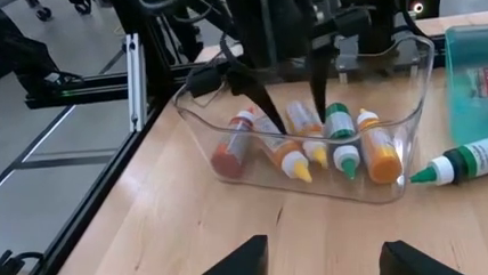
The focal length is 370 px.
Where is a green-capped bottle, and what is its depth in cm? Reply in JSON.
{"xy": [474, 158], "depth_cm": 36.2}
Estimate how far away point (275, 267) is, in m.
0.345
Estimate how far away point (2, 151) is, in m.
2.325
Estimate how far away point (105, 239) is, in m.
0.411
